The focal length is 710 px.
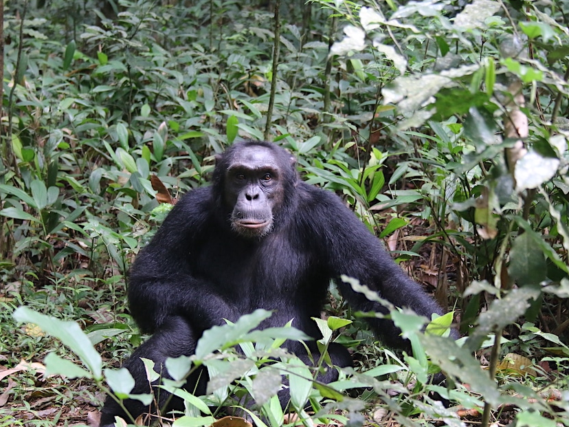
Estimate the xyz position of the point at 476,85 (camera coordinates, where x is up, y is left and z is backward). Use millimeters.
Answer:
(333, -500, -1859)

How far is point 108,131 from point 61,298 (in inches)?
83.7

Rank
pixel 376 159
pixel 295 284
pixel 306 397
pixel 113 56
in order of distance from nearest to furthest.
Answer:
1. pixel 306 397
2. pixel 295 284
3. pixel 376 159
4. pixel 113 56

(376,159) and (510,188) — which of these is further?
(376,159)

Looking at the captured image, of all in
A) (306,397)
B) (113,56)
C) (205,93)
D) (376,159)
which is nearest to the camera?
(306,397)

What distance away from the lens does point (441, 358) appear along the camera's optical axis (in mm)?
1988

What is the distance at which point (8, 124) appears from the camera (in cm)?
677

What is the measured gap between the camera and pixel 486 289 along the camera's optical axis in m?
1.99

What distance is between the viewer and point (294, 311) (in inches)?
183

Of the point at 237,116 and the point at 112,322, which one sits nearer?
the point at 112,322

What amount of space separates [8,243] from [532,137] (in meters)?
4.80

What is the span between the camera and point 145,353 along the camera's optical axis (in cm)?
414

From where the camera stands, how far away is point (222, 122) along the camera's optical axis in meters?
7.18

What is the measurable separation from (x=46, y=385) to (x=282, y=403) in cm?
157

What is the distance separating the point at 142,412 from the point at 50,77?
16.7 feet

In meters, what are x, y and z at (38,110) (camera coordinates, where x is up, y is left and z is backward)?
(1.06, 2.52, -7.29)

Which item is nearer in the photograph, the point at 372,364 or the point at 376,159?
the point at 372,364

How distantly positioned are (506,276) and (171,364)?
2957 millimetres

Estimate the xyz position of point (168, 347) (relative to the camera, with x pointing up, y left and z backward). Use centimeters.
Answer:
(-79, 69, -421)

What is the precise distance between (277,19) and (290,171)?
6.35 ft

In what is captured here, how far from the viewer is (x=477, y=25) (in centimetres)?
217

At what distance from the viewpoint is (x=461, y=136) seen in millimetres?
4982

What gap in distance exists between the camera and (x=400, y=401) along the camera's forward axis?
3.22 metres
